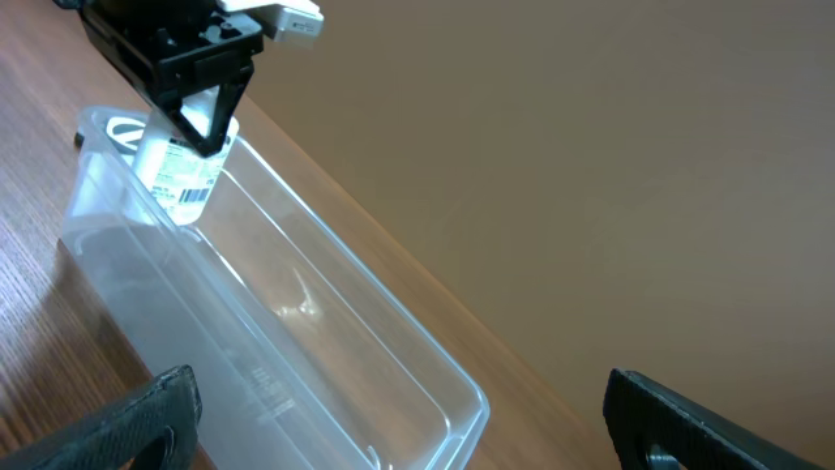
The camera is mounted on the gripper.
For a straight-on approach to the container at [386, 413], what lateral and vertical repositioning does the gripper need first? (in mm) left: 25 / down: 222
